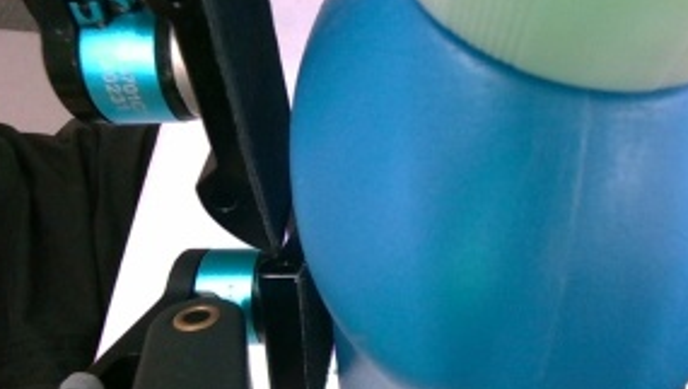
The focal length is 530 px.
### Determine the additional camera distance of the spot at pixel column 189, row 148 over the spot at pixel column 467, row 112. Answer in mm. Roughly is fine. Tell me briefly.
That's about 319 millimeters.

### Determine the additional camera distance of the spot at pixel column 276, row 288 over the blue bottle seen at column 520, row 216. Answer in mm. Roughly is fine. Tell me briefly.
That's about 36 millimeters.

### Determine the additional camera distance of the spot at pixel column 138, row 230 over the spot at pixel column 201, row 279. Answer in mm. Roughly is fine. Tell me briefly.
That's about 257 millimeters.

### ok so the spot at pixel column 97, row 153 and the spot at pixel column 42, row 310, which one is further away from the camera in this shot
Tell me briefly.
I think the spot at pixel column 97, row 153.

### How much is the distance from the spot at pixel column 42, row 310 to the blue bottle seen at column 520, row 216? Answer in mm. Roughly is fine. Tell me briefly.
Looks like 355 millimeters.

